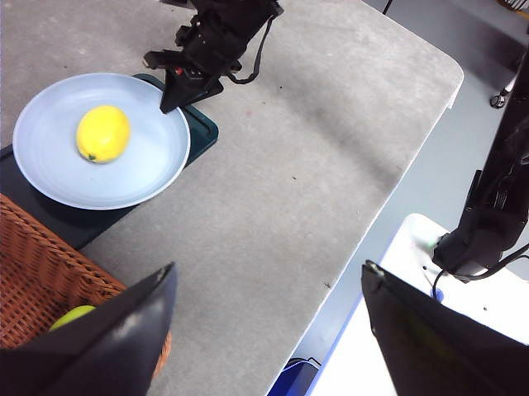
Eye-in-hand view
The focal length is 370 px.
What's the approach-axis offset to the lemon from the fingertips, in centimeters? 34.6
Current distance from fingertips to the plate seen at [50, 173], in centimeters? 42.2
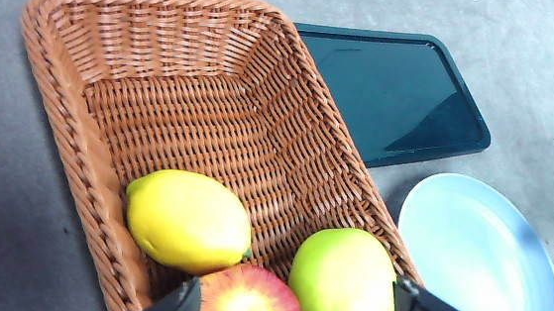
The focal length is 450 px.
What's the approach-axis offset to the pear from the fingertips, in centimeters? 11.8
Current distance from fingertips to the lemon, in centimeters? 14.5
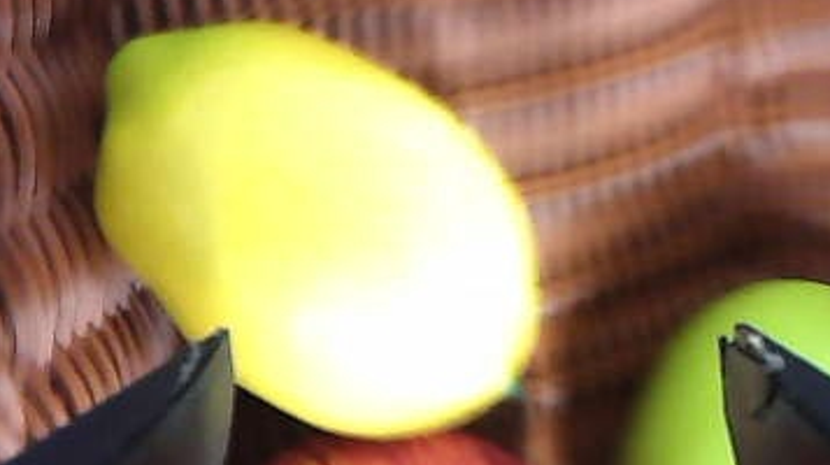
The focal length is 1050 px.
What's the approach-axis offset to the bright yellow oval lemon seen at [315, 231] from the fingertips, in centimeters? 3.8
